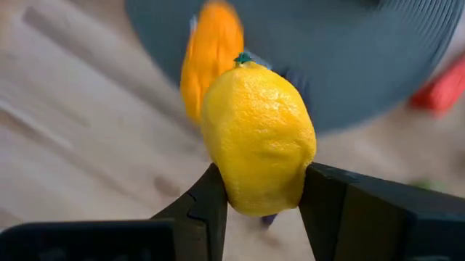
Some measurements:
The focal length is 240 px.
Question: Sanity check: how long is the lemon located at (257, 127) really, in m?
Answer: around 0.058m

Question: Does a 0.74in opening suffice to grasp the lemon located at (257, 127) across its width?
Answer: no

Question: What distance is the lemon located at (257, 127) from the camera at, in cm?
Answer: around 8.2cm

